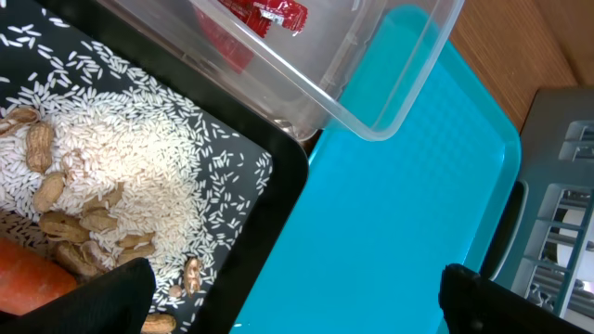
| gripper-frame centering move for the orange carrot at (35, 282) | 140 millimetres left, 53 millimetres down. |
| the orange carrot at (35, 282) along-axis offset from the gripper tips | 45 millimetres. |
